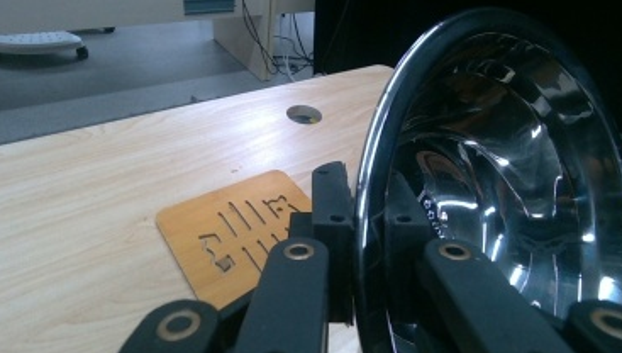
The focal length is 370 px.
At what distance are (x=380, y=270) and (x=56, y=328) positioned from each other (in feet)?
0.902

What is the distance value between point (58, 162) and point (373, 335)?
1.344 feet

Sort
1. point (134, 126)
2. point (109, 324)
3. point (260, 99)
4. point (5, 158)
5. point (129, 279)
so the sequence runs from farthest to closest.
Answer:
point (260, 99) → point (134, 126) → point (5, 158) → point (129, 279) → point (109, 324)

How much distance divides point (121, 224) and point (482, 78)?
313 mm

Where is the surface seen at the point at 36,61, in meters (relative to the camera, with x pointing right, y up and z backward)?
(-1.232, 0.515, -1.649)

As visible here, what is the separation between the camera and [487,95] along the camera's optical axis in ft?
0.480

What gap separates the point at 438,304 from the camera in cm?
6.0

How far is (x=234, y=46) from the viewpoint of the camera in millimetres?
1918

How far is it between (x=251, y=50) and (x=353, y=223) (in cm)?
184.3

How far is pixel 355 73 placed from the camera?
0.632 meters

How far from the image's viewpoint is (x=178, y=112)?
0.472 metres

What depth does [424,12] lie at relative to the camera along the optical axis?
1.426 meters

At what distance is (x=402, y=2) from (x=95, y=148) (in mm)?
1436

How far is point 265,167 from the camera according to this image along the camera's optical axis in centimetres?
41.5

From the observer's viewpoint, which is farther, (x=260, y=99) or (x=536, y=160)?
(x=260, y=99)

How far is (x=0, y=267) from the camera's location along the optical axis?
0.932 ft

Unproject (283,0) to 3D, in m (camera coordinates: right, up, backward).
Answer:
(-0.120, 0.780, -1.621)

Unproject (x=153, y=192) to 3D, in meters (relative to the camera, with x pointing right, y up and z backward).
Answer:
(-0.155, -0.016, -0.363)

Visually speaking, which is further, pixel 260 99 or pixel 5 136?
pixel 5 136

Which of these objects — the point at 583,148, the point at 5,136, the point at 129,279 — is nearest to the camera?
the point at 583,148

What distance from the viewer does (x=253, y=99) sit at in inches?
20.65

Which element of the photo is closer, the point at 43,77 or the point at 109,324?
the point at 109,324

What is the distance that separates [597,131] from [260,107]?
0.410 meters
